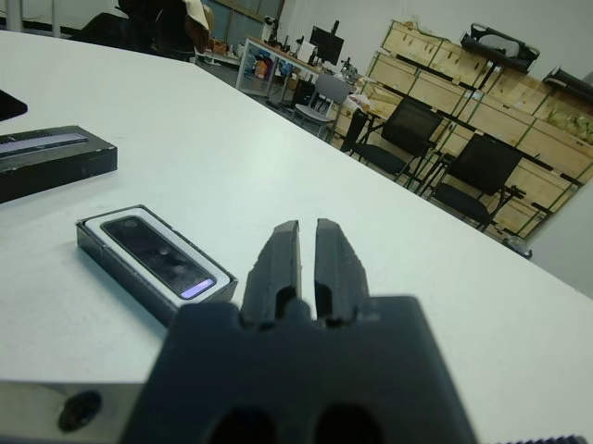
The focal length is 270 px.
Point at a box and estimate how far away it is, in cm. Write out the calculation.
Location: (152, 264)
Endpoints: (128, 291), (177, 231)
Apparent size = √((177 − 128)² + (291 − 231)²) = 77 px
Real size ≈ 5.2 cm
Distance = focal length × real size ÷ apparent size = 270 × 5.2 ÷ 77 = 18.2 cm
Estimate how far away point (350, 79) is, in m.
3.115
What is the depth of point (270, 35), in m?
3.382
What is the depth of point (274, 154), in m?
0.481
